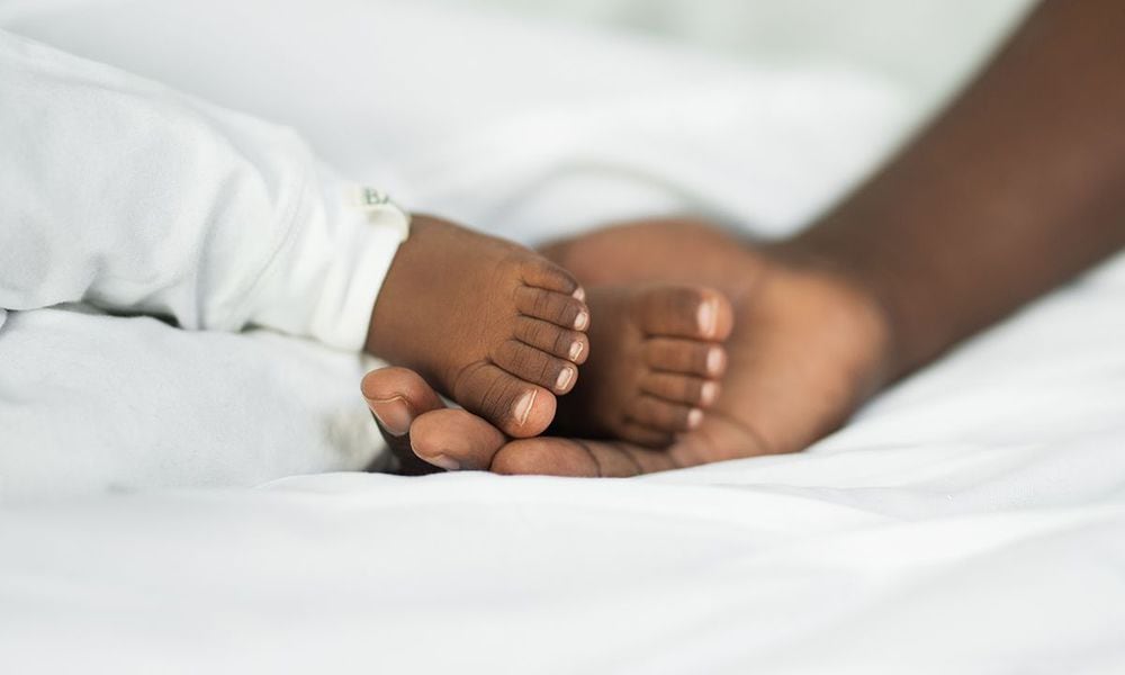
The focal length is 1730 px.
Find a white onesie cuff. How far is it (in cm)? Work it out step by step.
Position in the image: (332, 264)
Edges: (291, 334), (372, 190)
Span in pixels = √((372 - 291)² + (334 - 190)²) = 165 px
True span ≈ 4.0 cm
Distance = focal length · true span / span in pixels = 1730 · 4.0 / 165 = 41.9 cm
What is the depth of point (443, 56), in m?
0.51
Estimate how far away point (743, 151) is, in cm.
53.4
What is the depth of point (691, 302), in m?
0.42
